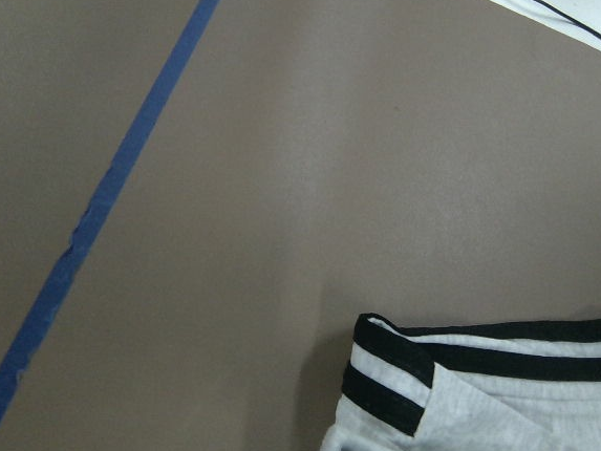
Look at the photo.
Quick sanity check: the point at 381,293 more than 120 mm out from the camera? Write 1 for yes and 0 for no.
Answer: 1
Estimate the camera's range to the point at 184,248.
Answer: 240 mm
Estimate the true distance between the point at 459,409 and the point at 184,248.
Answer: 149 mm
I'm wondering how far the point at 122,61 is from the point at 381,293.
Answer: 193 mm
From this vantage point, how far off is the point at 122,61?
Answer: 274 mm
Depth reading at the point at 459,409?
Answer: 220 mm
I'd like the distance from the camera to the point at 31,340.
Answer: 210 mm
